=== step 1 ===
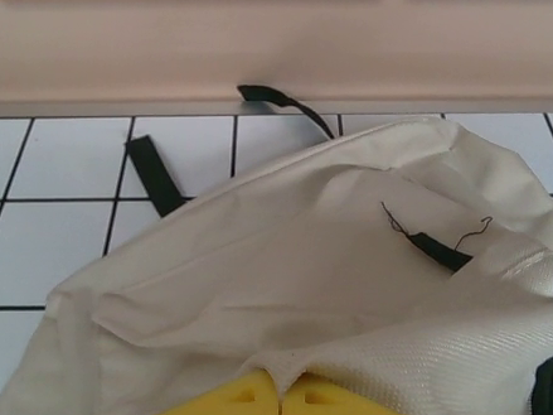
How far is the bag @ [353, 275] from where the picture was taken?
34.8 centimeters

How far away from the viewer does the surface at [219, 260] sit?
36.9 centimeters

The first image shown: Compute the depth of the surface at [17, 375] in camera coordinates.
33.0 centimeters

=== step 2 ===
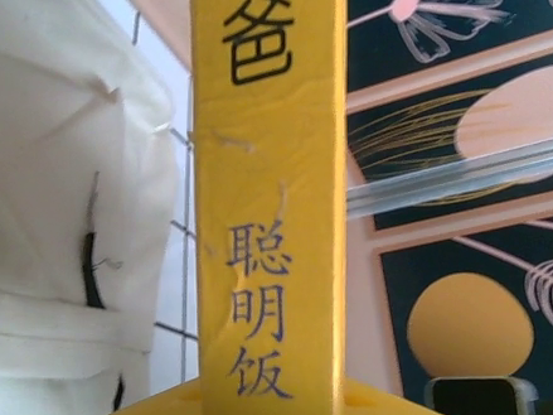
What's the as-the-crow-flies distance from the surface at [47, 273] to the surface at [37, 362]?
4.6 centimeters

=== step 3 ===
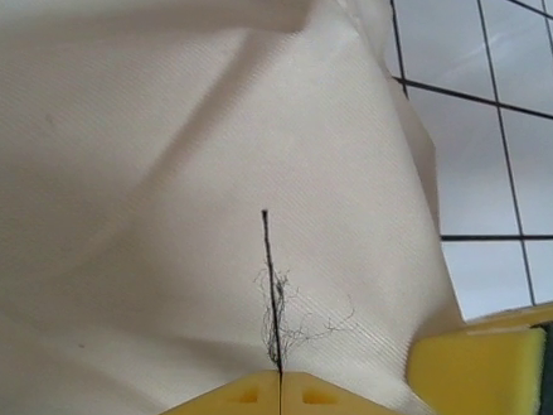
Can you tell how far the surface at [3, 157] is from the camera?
16.8 centimeters

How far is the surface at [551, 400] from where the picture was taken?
11.1 centimeters

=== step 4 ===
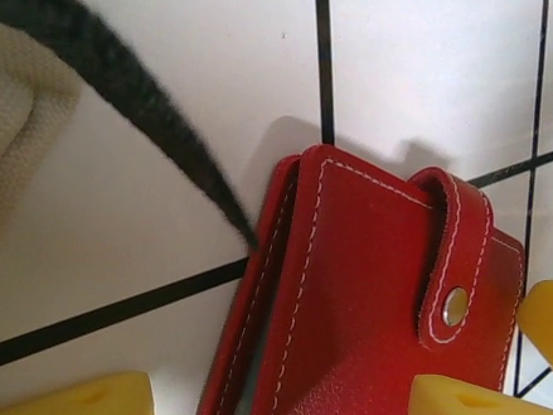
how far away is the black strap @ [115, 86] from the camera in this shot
8.2 centimeters

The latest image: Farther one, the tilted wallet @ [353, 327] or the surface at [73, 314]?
the tilted wallet @ [353, 327]

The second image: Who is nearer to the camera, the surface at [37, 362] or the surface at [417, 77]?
the surface at [37, 362]

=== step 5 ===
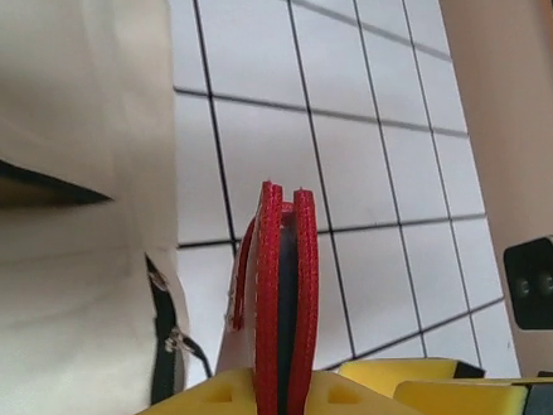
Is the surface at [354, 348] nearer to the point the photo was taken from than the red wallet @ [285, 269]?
no

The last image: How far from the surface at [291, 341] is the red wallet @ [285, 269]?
1.2 centimeters

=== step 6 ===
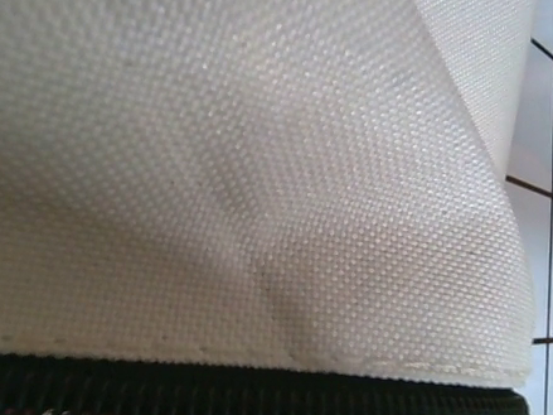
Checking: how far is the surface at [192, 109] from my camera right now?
6.0 centimeters

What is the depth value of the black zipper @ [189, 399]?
5.8 centimeters

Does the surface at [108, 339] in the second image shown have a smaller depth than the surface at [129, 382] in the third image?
no

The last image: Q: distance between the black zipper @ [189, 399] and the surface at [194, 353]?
0.6 centimeters

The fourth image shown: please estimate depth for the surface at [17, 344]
7.9 centimeters

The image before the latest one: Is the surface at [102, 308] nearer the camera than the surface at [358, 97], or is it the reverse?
the surface at [102, 308]

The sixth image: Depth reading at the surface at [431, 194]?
7.1 centimeters

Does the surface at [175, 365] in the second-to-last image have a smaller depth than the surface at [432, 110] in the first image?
yes

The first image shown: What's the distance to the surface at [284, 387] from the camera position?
8.3 centimeters

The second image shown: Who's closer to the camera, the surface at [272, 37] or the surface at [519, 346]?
the surface at [272, 37]

